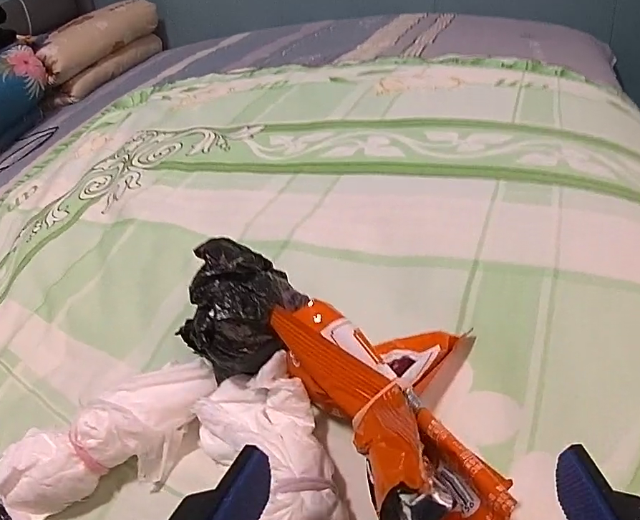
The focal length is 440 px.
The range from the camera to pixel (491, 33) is 96.6 centimetres.
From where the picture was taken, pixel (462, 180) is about 30.3 centimetres away.
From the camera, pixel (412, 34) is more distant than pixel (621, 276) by 82.3 centimetres.
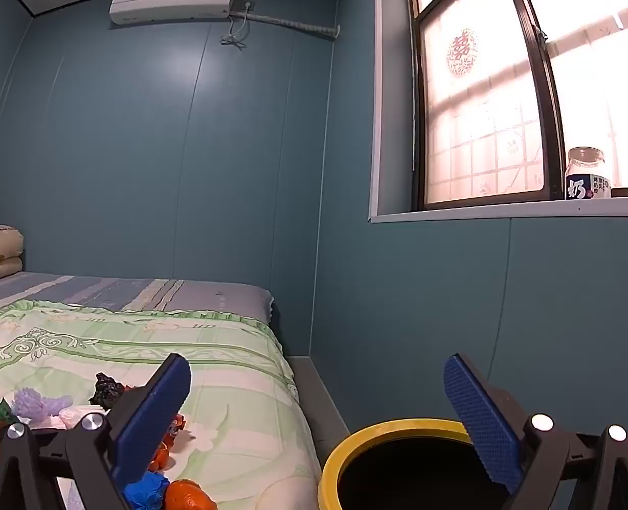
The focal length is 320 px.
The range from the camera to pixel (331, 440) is 108.1 centimetres.
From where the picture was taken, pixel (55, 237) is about 156.4 centimetres away.
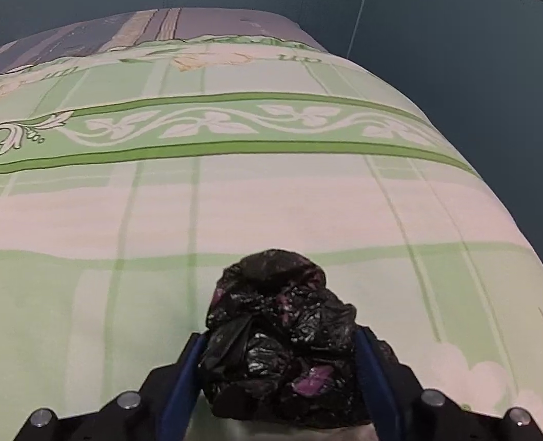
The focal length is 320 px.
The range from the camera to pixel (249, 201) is 20.0 centimetres.
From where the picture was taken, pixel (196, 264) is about 16.5 centimetres away.
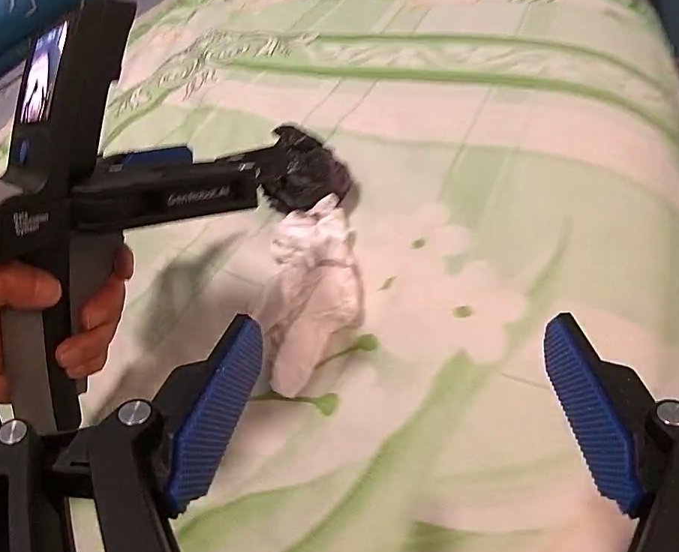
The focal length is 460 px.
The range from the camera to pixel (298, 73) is 51.1 centimetres.
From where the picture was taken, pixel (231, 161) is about 20.5 centimetres away.
